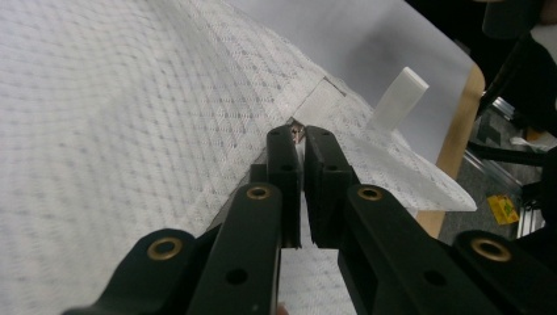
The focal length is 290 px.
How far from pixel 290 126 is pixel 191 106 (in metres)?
0.05

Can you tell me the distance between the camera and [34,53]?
0.14 m

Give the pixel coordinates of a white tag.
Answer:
(400, 99)

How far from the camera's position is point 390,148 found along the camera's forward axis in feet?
0.56

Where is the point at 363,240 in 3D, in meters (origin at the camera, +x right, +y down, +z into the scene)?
(0.020, 0.019, 0.065)

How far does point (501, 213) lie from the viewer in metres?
1.12

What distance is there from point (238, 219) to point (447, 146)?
217 millimetres

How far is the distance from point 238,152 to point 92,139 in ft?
0.22

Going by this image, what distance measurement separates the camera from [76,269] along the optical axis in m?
0.11

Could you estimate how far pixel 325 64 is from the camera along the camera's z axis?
0.683 feet

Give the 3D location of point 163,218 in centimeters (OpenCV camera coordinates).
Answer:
(-4.9, 2.7, 12.3)

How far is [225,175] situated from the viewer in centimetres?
13.2

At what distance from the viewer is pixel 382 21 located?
10.20 inches

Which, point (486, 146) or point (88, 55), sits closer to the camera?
point (88, 55)

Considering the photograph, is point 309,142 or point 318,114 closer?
point 309,142

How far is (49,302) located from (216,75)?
0.12 m

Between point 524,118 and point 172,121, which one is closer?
point 172,121

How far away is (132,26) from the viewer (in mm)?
161
